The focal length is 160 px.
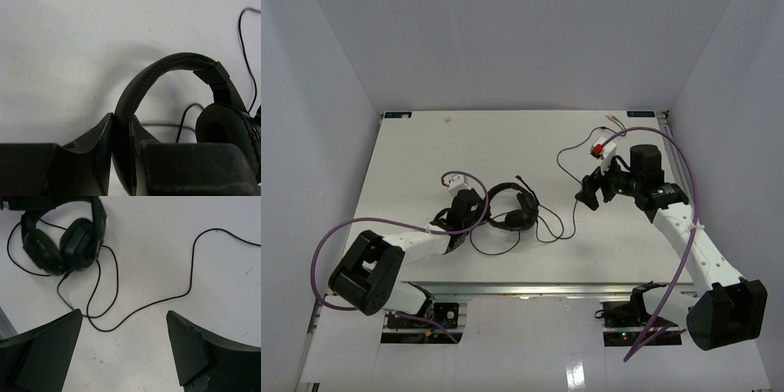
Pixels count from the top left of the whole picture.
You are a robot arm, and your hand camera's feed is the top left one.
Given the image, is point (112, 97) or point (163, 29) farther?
point (163, 29)

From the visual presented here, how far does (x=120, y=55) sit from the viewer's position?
195 mm

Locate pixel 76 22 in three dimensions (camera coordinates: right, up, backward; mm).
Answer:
(-54, 82, -171)

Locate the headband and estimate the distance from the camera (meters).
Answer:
(163, 67), 0.139 meters

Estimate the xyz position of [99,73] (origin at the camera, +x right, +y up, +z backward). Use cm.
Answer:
(-3.2, 2.9, -18.2)

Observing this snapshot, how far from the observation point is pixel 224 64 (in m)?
0.296

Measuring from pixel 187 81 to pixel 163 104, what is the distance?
0.060 meters

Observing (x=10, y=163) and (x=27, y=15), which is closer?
(x=10, y=163)

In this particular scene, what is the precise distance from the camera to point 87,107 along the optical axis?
17.6 cm

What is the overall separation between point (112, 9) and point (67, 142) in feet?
0.523

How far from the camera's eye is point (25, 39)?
0.148 meters

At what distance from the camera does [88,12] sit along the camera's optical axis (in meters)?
0.177

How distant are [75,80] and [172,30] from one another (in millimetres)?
159

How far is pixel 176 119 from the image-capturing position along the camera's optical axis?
9.36 inches

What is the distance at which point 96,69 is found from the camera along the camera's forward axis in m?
0.181

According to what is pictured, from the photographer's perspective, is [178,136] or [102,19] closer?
[102,19]

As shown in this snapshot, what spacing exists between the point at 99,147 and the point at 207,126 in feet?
0.547

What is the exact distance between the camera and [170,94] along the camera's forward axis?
0.762ft
